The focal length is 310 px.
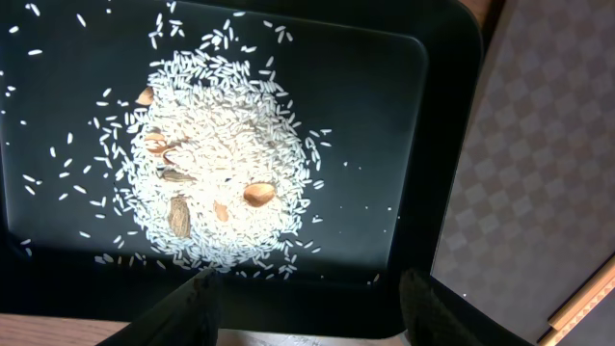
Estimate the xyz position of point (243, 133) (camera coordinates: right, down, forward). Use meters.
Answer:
(-0.036, -0.022, 0.179)

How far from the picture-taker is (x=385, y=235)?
0.693 ft

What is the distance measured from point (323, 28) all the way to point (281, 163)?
8.2 cm

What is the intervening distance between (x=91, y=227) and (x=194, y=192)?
0.240 feet

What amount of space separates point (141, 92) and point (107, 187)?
0.06m

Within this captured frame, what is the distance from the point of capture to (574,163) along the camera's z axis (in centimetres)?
20.7

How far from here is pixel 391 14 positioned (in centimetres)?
16.6

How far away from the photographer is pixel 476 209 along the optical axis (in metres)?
0.21

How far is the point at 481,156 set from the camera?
202 millimetres

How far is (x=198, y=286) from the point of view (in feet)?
0.26

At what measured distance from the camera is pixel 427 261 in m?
0.18

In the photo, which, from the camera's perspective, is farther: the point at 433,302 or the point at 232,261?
the point at 232,261

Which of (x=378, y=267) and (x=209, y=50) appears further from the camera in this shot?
(x=378, y=267)

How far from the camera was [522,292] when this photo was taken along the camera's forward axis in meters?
0.23

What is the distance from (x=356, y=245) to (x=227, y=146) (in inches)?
4.17

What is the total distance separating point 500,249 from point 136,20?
0.899ft

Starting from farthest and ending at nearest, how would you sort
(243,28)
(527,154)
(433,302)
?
(527,154) → (243,28) → (433,302)

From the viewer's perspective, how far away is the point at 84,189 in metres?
0.19

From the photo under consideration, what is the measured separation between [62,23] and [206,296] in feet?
0.59

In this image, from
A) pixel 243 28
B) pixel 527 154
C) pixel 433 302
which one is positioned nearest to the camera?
pixel 433 302

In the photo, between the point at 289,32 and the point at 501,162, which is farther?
the point at 501,162

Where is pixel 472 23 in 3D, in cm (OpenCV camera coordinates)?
(7.8, -7.1, 14.6)

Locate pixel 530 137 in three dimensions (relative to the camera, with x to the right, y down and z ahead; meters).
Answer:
(0.145, -0.023, 0.201)
